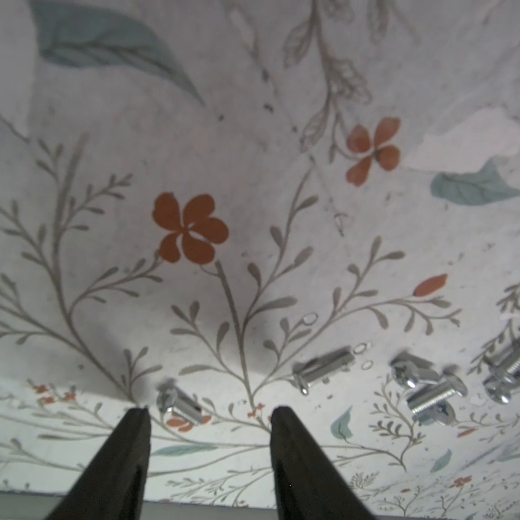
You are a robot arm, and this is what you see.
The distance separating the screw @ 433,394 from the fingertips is 99 millimetres.
